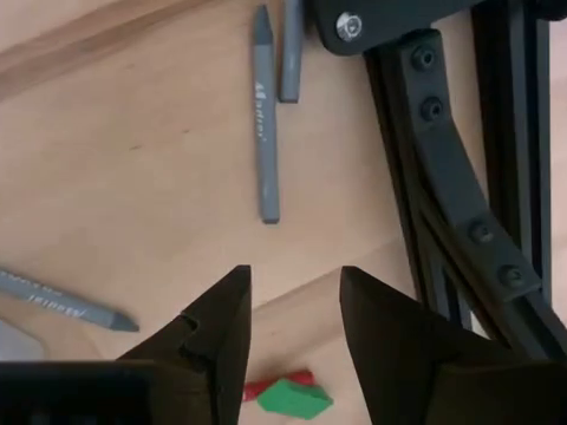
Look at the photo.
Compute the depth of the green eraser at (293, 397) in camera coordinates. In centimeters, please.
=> The green eraser at (293, 397) sits about 21.1 centimeters away.
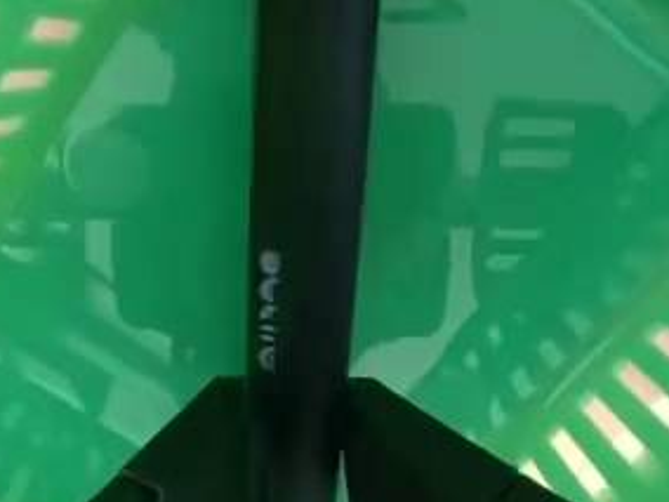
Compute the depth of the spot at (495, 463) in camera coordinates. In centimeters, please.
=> The spot at (495, 463) sits about 8.0 centimeters away.
